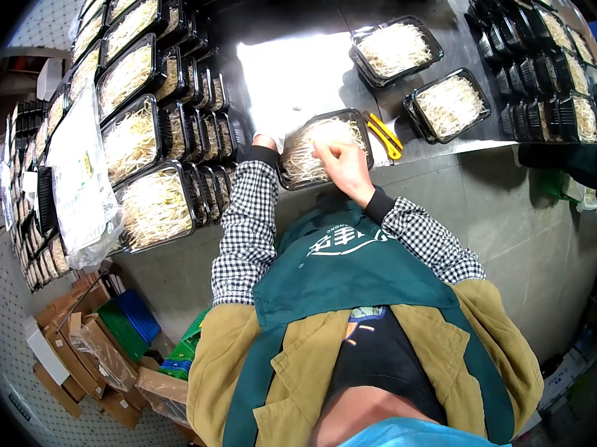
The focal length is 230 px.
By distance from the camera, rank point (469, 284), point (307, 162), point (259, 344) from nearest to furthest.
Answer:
point (259, 344), point (469, 284), point (307, 162)

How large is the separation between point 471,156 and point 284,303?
158.2 cm

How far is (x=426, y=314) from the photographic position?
0.594 ft

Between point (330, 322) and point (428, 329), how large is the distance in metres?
0.093

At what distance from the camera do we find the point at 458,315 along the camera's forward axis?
0.610 ft

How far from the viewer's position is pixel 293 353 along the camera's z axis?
0.179 meters

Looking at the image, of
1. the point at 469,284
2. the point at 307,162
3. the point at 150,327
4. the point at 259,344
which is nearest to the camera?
the point at 259,344

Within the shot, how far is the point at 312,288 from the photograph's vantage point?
9.99 inches

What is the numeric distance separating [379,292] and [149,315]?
8.107ft

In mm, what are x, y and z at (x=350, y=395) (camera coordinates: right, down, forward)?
(41, 145, 151)

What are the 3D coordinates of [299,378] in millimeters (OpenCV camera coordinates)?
(-1, 126, 157)

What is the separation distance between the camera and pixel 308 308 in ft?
0.746

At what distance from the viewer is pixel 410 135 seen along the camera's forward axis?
0.508 m

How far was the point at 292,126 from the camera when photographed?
0.373 m

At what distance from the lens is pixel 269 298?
27.3cm

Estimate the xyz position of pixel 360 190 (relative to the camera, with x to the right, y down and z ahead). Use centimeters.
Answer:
(9.4, -5.2, 34.3)

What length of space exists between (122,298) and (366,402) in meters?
2.699

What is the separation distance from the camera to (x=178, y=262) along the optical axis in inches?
63.13

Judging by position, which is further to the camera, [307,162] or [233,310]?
[307,162]

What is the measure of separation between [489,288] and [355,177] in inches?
10.45

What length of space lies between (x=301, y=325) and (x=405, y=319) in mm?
105

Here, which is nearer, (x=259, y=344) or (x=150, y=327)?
(x=259, y=344)
